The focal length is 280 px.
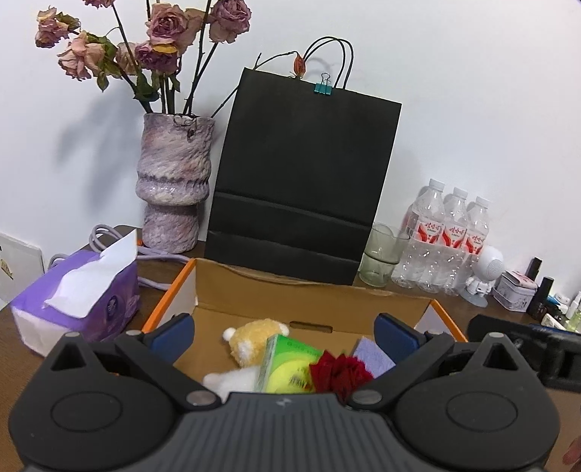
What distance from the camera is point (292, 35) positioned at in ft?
1.440

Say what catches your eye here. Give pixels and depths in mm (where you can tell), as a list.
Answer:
- tissue pack (78, 294): 196 mm
- open cardboard box (317, 294): 348 mm
- lilac cloth (369, 357)
- green-and-yellow packet (286, 366): 191 mm
- yellow-and-white plush toy (248, 343): 251 mm
- black paper bag (302, 180): 426 mm

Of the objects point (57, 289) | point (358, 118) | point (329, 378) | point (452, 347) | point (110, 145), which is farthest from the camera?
point (110, 145)

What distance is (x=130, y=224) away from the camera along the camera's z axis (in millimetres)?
574

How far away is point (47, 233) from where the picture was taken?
1.929 ft

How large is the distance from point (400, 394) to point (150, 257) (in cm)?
45.6

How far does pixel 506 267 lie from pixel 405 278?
0.339m

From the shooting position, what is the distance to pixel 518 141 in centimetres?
48.0

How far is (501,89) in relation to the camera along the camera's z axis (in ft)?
1.454

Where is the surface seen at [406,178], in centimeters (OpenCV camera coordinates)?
(23.4, -11.8, 53.0)

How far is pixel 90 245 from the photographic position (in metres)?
0.404

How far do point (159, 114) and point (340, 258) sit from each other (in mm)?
372

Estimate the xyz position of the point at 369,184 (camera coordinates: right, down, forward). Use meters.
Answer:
(0.121, -0.079, 0.418)

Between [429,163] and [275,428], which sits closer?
[275,428]

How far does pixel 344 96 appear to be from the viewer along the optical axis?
0.392 m

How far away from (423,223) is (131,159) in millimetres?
615

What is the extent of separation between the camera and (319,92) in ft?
1.293
